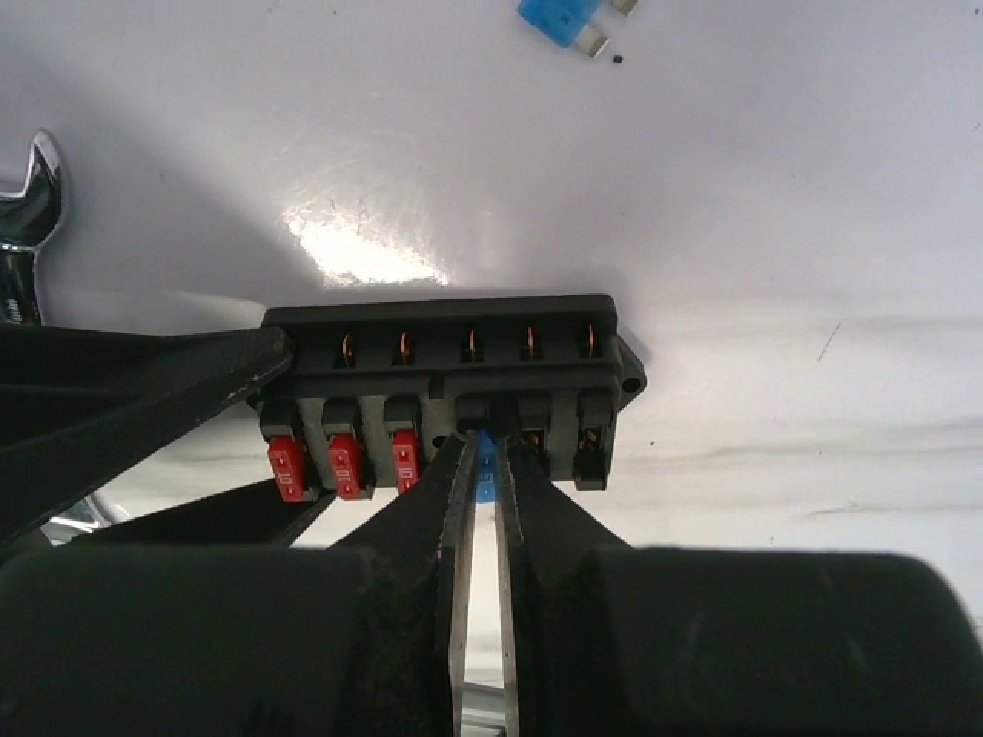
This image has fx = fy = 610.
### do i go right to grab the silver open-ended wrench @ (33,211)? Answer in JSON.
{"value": false}

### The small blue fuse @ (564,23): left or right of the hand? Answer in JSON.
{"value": "right"}

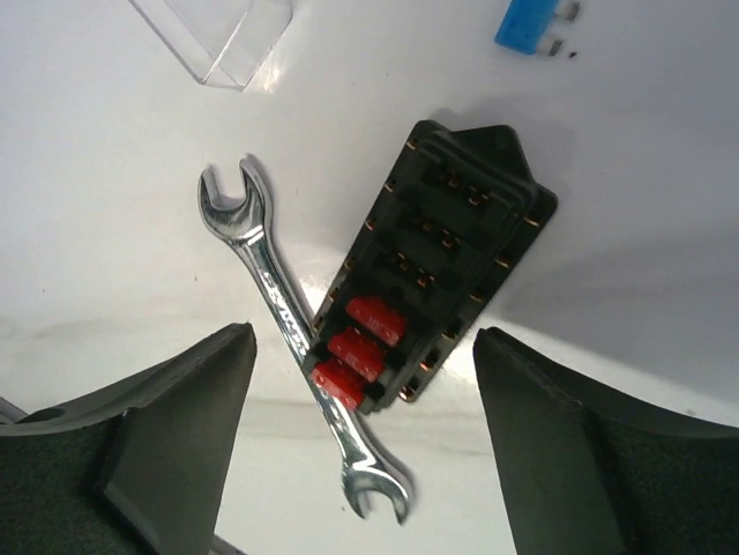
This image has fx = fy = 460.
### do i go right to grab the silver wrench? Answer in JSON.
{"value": false}

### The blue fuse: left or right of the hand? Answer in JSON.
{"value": "right"}

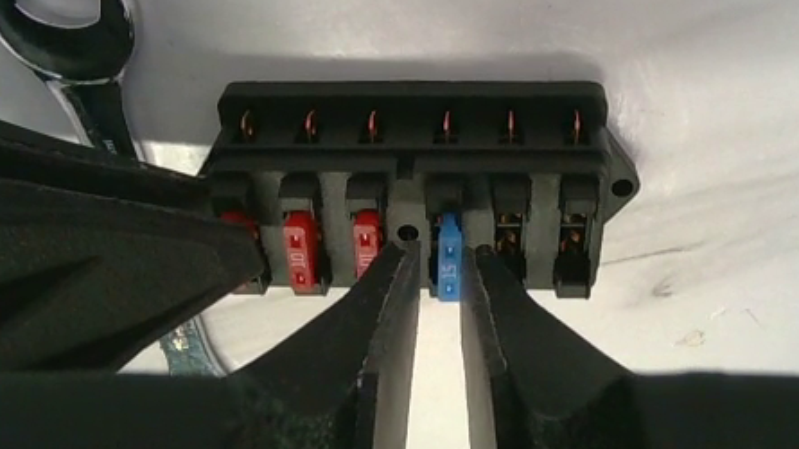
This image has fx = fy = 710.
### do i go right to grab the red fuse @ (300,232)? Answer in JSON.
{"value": false}

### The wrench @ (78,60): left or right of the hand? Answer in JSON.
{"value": "left"}

